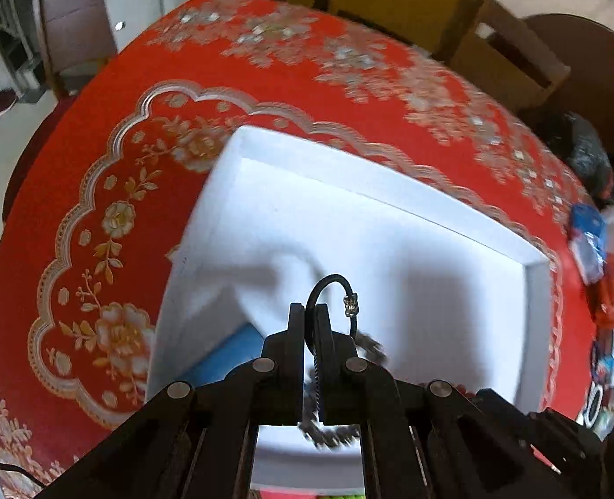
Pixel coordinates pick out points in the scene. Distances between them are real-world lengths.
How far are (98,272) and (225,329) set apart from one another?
3.77 inches

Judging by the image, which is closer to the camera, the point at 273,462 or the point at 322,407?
the point at 322,407

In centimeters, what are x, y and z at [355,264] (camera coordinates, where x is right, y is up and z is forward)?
(3.3, -1.0, 18.6)

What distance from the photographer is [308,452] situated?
0.142m

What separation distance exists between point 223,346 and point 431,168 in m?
0.234

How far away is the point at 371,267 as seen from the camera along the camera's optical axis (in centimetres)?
18.8

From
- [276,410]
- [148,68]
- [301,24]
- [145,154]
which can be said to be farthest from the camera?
[301,24]

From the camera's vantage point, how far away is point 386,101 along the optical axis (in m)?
0.249

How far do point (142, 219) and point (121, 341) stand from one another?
0.082m

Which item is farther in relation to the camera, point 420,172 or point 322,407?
point 420,172

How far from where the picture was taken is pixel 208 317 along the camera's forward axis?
153mm

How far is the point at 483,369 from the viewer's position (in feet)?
0.631

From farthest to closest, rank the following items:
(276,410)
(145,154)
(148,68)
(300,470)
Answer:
(148,68)
(145,154)
(300,470)
(276,410)

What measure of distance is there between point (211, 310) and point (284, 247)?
0.061m

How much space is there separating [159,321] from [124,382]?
6.7 cm

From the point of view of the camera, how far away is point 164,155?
0.175 m

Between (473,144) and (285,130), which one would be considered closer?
(285,130)

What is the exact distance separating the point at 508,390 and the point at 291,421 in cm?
26.4

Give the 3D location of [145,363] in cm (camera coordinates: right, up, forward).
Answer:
(-10.0, -7.1, 13.6)

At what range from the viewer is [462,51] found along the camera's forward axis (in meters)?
0.485

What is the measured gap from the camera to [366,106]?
0.238 meters

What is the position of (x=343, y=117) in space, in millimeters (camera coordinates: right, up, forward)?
(33, 119, 226)

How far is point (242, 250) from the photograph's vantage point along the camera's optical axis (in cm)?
16.9
